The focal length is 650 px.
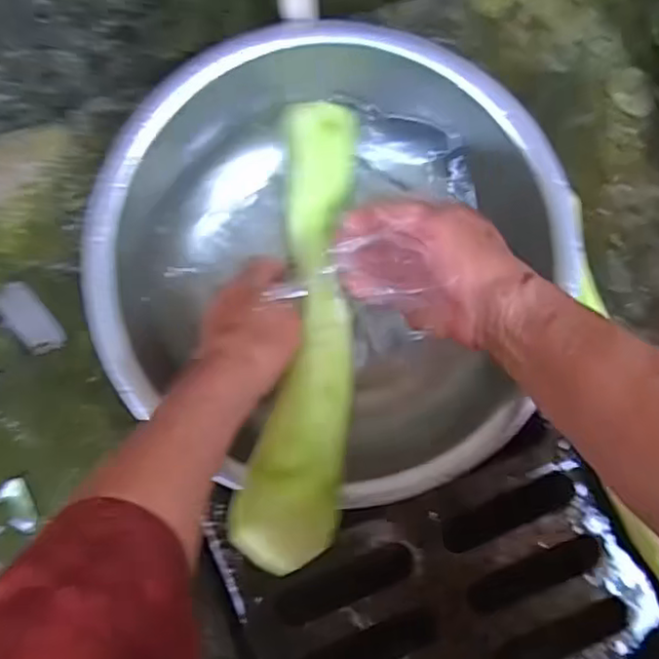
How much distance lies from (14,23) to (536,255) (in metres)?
0.372

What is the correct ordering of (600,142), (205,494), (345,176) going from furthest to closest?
(600,142), (345,176), (205,494)

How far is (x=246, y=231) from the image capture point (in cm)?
48.6

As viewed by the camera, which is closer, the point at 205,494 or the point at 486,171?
the point at 205,494

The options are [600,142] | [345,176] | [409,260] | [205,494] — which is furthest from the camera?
[600,142]

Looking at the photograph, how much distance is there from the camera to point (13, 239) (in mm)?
519

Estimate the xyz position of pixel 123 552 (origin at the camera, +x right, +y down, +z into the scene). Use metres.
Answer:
(-0.085, 0.091, 0.267)

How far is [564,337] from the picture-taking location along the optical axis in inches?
13.44

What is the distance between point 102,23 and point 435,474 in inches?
14.58

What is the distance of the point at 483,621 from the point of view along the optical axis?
49.9cm

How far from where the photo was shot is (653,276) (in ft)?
1.737

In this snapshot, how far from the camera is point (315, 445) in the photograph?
37.7 cm

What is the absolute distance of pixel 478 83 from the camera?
0.444 m

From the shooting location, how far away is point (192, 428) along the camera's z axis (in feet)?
1.088

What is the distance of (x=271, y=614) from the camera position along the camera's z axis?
49.2 cm

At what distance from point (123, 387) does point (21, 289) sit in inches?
6.17

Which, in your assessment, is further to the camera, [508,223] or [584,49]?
[584,49]

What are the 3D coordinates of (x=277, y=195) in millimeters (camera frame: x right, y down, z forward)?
(-39, -101, 488)

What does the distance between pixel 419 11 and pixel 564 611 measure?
48.7 cm

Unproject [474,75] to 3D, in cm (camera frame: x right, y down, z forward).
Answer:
(9.9, -17.4, 44.6)

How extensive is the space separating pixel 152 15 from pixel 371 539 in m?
0.409

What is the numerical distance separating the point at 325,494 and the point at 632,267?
0.324 meters

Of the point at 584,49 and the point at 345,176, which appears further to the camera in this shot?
the point at 584,49
